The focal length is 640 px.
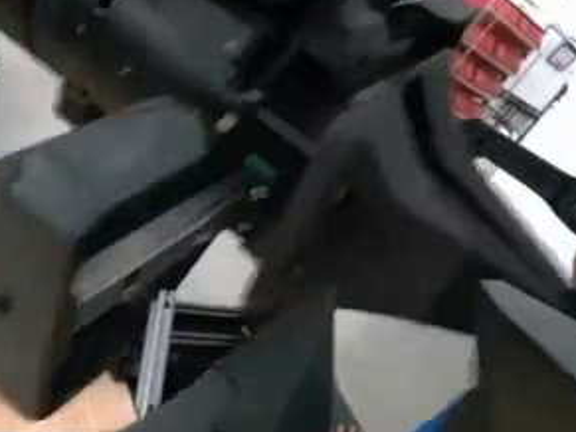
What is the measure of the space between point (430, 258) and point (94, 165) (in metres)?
0.083

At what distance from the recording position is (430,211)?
0.491ft

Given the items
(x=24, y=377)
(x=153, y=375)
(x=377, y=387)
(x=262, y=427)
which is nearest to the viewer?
(x=262, y=427)

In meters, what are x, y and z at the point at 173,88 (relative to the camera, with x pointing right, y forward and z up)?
(-0.027, 0.154, 0.030)

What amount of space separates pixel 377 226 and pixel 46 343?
0.075 m

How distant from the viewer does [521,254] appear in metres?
0.157

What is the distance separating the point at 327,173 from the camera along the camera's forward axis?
0.451 ft

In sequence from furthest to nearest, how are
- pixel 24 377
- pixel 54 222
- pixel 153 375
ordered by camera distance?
1. pixel 153 375
2. pixel 24 377
3. pixel 54 222

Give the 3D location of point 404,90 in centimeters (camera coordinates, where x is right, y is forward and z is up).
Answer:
(2.9, 15.5, 3.1)

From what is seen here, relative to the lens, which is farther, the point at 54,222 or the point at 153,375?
the point at 153,375

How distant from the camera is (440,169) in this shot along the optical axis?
159 mm

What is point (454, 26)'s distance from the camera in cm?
20.3

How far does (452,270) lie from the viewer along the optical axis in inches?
5.99

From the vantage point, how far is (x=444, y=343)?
10.810 feet

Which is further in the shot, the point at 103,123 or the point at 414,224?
the point at 414,224

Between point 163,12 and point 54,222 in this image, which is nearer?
point 54,222

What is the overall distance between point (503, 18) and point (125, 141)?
17.890 ft

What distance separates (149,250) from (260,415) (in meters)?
0.067

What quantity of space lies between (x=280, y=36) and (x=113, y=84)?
45mm

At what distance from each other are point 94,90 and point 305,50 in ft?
0.194

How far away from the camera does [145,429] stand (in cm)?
6.3

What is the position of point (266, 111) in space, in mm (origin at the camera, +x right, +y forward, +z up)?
(-4, 139, 22)

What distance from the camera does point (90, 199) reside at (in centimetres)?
10.0
